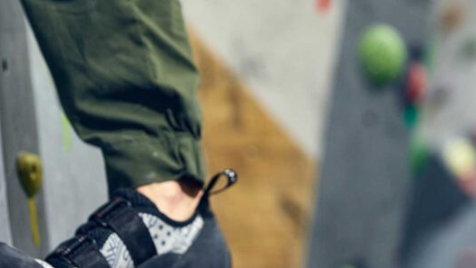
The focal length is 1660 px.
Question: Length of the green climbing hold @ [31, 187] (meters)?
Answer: 0.11

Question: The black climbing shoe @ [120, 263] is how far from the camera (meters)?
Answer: 1.77

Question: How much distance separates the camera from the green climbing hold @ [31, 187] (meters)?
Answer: 1.95

